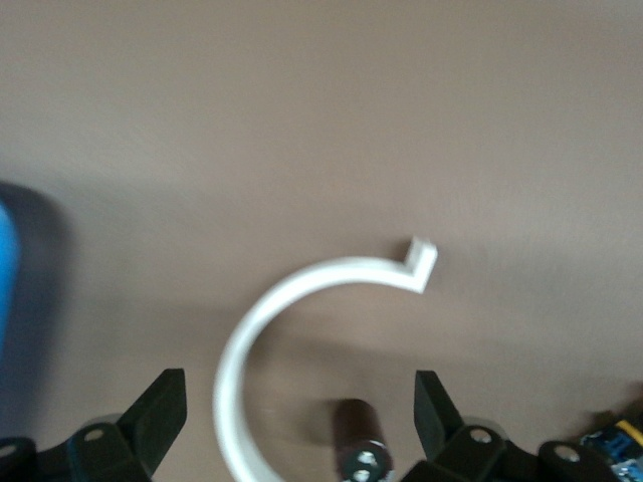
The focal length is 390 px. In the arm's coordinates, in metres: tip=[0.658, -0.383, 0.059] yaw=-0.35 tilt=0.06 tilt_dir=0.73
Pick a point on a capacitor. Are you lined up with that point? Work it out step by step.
Capacitor: at (359, 446)
Going straight down, the gripper lands at: (304, 346)
Gap right in the image: about 0.027 m
Gap up in the image: about -0.036 m
Image right, in the arm's axes = (cos(yaw), sin(yaw)) = (cos(-0.35), sin(-0.35)) = (0.939, -0.343)
Image up, in the arm's axes = (-sin(yaw), cos(yaw)) = (0.343, 0.939)
Move = gap right * image right + gap up * image up = 0.027 * (0.939, -0.343) + (-0.036) * (0.343, 0.939) = (0.013, -0.043) m
New position = tip + move = (0.658, -0.383) + (0.013, -0.043) = (0.671, -0.426) m
Distance to move = sqrt(0.013^2 + (-0.043)^2) = 0.045 m
Lined up (within 0.02 m)? 0.045 >= 0.02, so no
